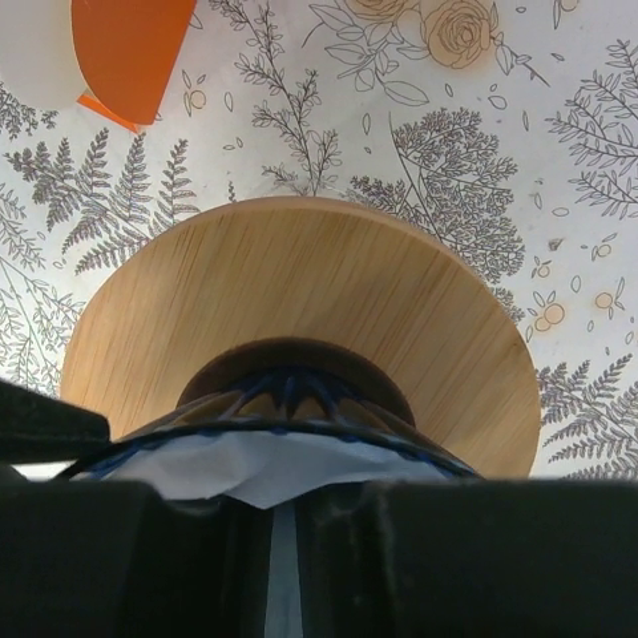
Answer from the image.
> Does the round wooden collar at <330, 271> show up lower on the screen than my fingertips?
Nope
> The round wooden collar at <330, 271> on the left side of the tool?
Nope
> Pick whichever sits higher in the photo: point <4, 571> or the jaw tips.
The jaw tips
